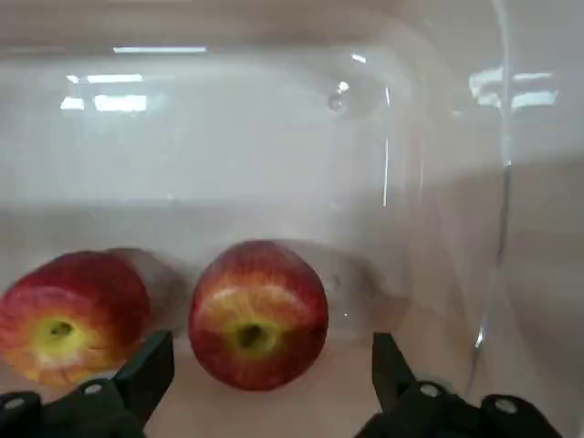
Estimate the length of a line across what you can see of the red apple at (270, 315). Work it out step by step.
Actual span ≈ 6.8 cm
Endpoints: (190, 315), (327, 315)
Span in pixels = 327 - 190 = 137 px
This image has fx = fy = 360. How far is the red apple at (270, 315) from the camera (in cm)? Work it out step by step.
Distance = focal length · actual span / span in pixels = 360 · 6.8 / 137 = 17.9 cm
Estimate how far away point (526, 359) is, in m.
0.166
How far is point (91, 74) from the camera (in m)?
0.206
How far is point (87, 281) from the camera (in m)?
0.180
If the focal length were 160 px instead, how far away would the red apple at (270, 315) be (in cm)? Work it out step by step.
Distance = focal length · actual span / span in pixels = 160 · 6.8 / 137 = 7.9 cm
